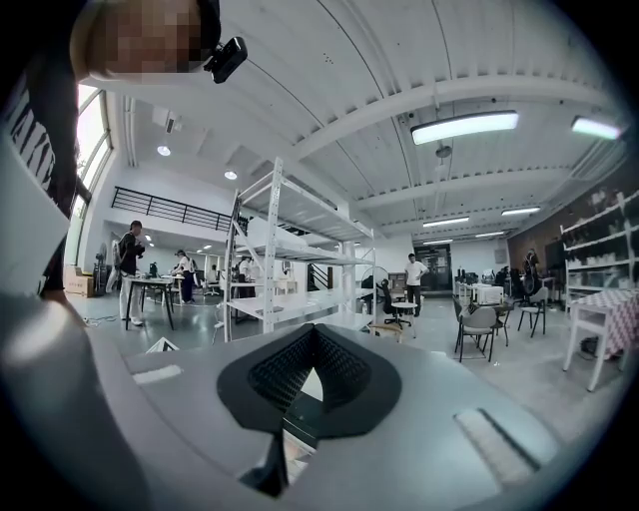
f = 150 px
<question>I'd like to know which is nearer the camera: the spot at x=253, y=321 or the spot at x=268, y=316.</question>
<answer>The spot at x=268, y=316</answer>
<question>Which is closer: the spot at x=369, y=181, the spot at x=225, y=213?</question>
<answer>The spot at x=369, y=181</answer>
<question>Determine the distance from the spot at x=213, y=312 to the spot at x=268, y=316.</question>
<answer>Approximately 321cm</answer>
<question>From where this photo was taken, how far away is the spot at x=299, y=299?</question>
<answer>Approximately 123cm</answer>
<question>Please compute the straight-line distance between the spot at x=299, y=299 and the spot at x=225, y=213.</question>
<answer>Approximately 656cm</answer>
